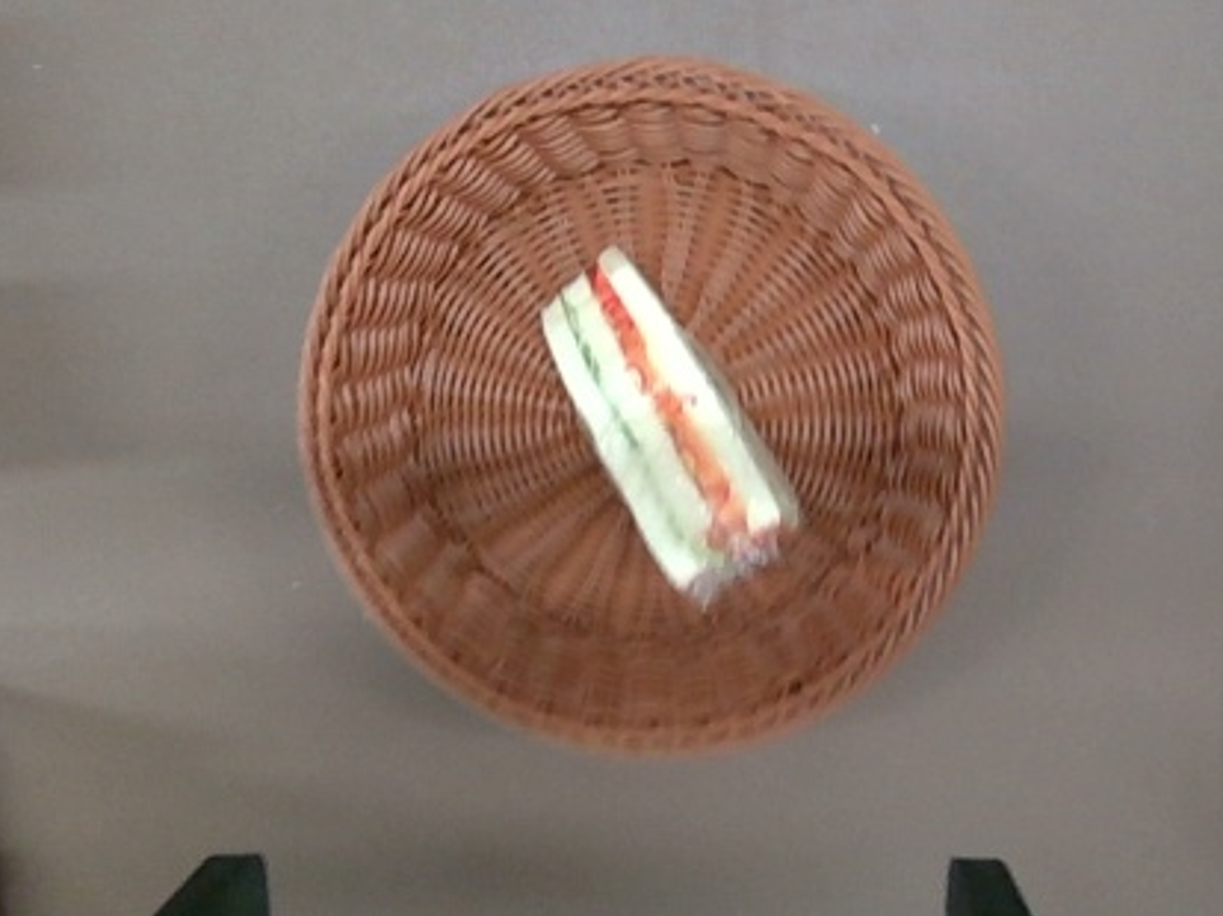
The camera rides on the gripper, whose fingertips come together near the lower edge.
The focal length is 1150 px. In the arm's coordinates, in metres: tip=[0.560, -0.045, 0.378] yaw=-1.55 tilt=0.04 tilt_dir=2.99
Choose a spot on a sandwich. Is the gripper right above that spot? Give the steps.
Sandwich: pixel (669, 426)
Going straight down, the gripper lands at: (670, 499)
Gap right in the image ~ -0.001 m
Gap up in the image ~ 0.024 m
Image right, in the arm's axes = (cos(yaw), sin(yaw)) = (cos(-1.55), sin(-1.55)) = (0.021, -1.000)
Image up, in the arm's axes = (-sin(yaw), cos(yaw)) = (1.000, 0.021)
Move = gap right * image right + gap up * image up = -0.001 * (0.021, -1.000) + 0.024 * (1.000, 0.021) = (0.024, 0.002) m
New position = tip + move = (0.560, -0.045) + (0.024, 0.002) = (0.584, -0.043) m
Distance to move = sqrt(0.024**2 + 0.002**2) = 0.024 m
Lined up (within 0.02 m)? 0.024 >= 0.02, so no
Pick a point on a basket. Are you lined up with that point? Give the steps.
Basket: pixel (432, 583)
Going straight down, the gripper lands at: (670, 499)
Gap right in the image ~ -0.111 m
Gap up in the image ~ -0.056 m
Image right, in the arm's axes = (cos(yaw), sin(yaw)) = (cos(-1.55), sin(-1.55)) = (0.021, -1.000)
Image up, in the arm's axes = (-sin(yaw), cos(yaw)) = (1.000, 0.021)
Move = gap right * image right + gap up * image up = -0.111 * (0.021, -1.000) + (-0.056) * (1.000, 0.021) = (-0.058, 0.110) m
New position = tip + move = (0.560, -0.045) + (-0.058, 0.110) = (0.502, 0.065) m
Distance to move = sqrt((-0.058)**2 + 0.110**2) = 0.124 m
Lined up (within 0.02 m)? 0.124 >= 0.02, so no
